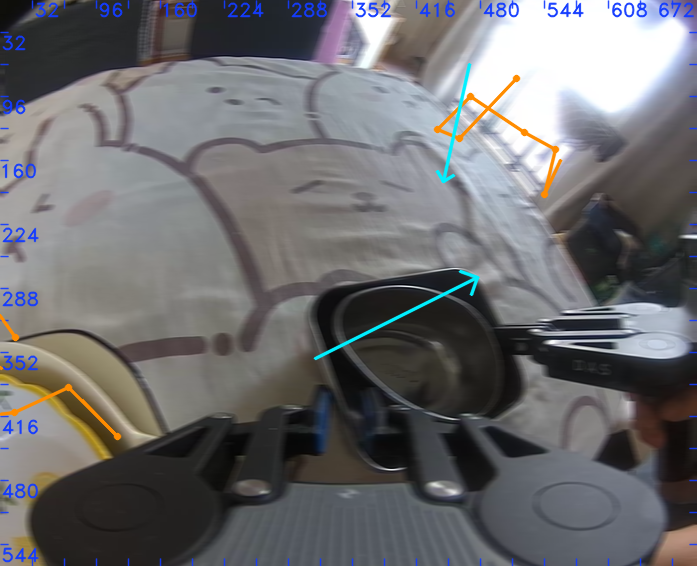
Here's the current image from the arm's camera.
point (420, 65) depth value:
2201mm
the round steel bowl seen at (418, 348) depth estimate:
208mm
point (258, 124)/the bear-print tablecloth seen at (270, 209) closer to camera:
the bear-print tablecloth seen at (270, 209)
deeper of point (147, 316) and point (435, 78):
point (435, 78)
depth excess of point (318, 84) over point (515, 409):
138mm
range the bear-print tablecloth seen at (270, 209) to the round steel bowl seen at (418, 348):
164mm
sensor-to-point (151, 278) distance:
196mm
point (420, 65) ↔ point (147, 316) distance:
3130mm
